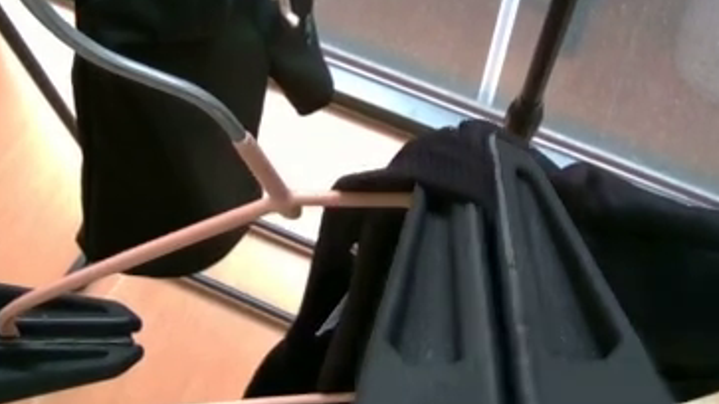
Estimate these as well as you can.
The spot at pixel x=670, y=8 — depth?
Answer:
About 1.06 m from the camera.
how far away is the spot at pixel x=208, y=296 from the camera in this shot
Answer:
1.41 m, roughly.
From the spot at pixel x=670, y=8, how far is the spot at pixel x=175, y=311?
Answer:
~1.14 m
